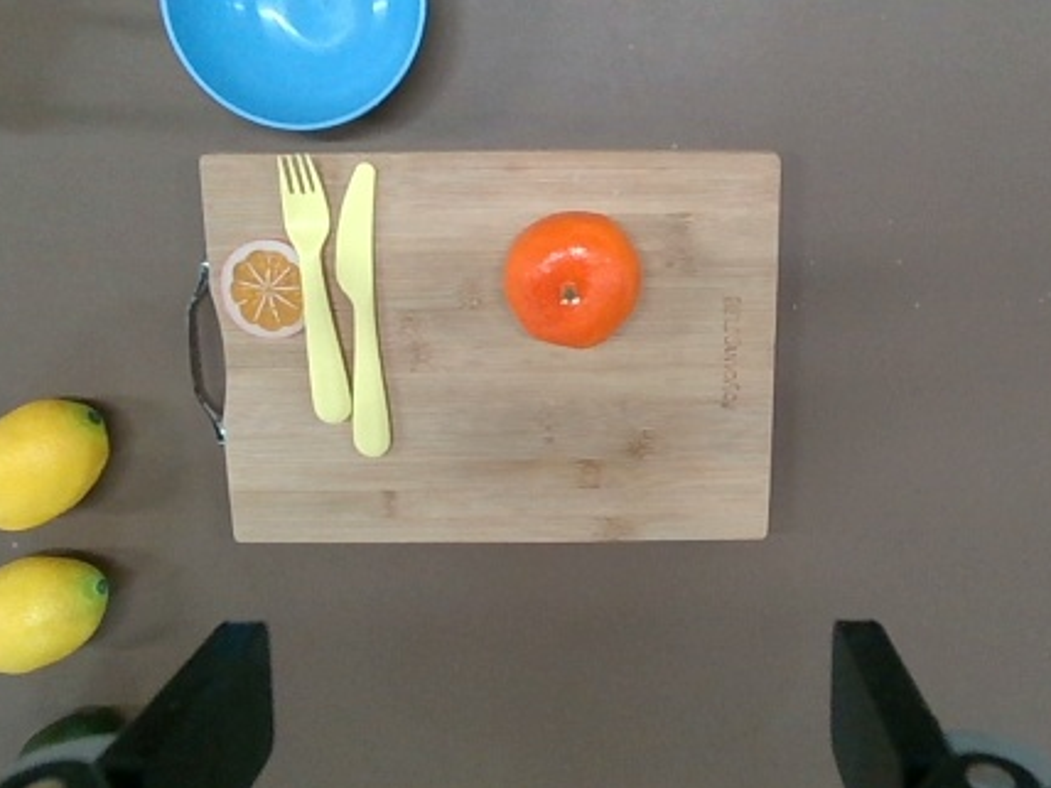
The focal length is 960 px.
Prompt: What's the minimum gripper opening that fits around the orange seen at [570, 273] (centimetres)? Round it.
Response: 7 centimetres.

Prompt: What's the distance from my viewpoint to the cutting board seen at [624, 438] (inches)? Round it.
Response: 22 inches.

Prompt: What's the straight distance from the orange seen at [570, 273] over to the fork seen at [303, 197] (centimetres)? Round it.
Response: 16 centimetres.

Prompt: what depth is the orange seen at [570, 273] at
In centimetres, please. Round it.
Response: 49 centimetres.

